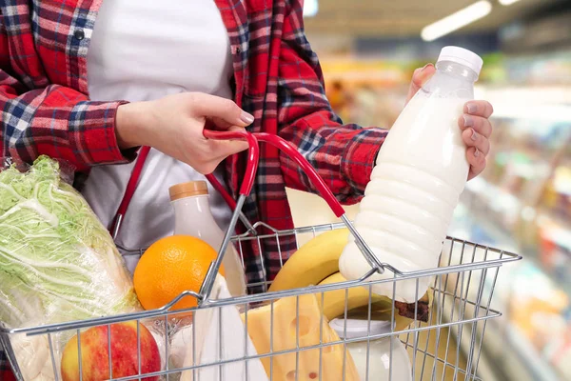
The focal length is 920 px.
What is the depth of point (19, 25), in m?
1.01
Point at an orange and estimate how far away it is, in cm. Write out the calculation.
Pixel: (172, 270)
Edges: (138, 297), (207, 244)
Size in the image = √((207 − 138)² + (297 − 244)²) = 87 px
True size ≈ 8.2 cm
Distance from the camera = focal length × true size ÷ size in the image = 920 × 8.2 ÷ 87 = 86.7 cm
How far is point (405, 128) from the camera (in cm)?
84.9
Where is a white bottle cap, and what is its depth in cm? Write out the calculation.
Pixel: (359, 328)
Edges: (329, 326), (389, 328)
Size in the image = √((389 − 329)² + (328 − 326)²) = 60 px
True size ≈ 5.5 cm
Distance from the camera = focal length × true size ÷ size in the image = 920 × 5.5 ÷ 60 = 84.3 cm
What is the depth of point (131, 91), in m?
1.08
